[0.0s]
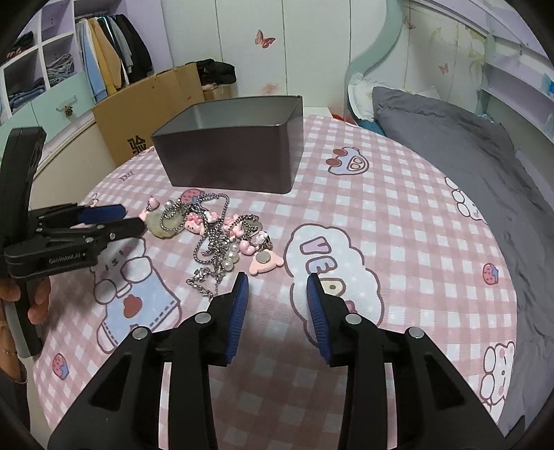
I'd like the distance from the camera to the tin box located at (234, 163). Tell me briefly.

18.2 centimetres or so.

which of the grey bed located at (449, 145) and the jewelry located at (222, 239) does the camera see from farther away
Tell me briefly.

The grey bed is farther.

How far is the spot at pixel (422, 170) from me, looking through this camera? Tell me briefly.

Depth: 21.1 centimetres.

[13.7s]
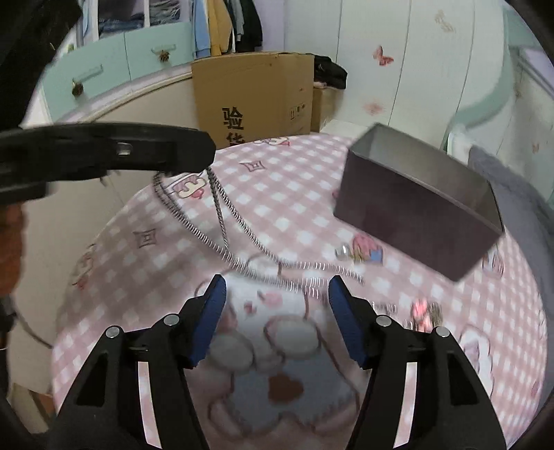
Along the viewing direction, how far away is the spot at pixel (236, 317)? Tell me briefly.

Looks like 12.8 centimetres.

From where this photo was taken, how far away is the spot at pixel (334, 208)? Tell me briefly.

Its depth is about 18.6 centimetres.

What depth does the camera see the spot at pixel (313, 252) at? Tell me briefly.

Roughly 16.3 centimetres.

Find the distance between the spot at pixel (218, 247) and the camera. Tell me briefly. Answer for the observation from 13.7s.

I'd say 16.5 centimetres.

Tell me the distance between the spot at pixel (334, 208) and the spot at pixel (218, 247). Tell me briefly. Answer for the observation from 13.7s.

About 10.5 centimetres apart.

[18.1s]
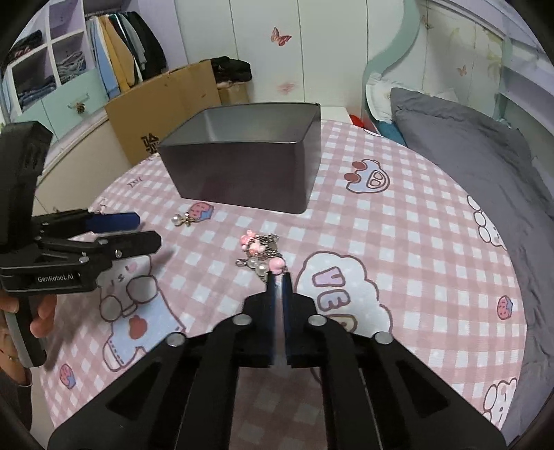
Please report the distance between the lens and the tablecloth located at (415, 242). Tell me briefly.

14.8 centimetres from the camera.

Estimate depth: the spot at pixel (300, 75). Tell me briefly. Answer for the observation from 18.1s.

It's 107.6 centimetres away.

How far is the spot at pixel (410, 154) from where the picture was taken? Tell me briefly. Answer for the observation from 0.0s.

23.7 centimetres.

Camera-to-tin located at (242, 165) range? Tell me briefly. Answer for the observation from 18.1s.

I'd estimate 16.1 centimetres.

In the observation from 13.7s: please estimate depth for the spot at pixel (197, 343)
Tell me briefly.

About 7.0 centimetres from the camera.

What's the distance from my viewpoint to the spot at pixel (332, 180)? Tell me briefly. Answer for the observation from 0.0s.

Approximately 20.4 centimetres.

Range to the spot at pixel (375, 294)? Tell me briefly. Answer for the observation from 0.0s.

Maybe 12.4 centimetres.

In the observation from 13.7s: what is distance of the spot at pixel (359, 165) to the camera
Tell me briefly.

About 14.2 centimetres from the camera.

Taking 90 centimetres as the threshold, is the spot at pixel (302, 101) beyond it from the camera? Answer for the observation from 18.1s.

yep

